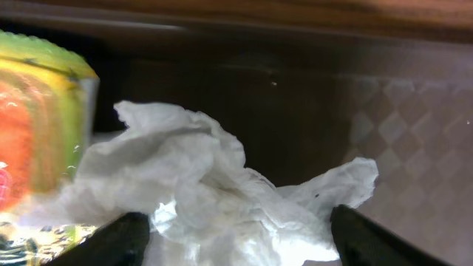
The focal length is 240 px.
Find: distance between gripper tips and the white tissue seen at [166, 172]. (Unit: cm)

3.3

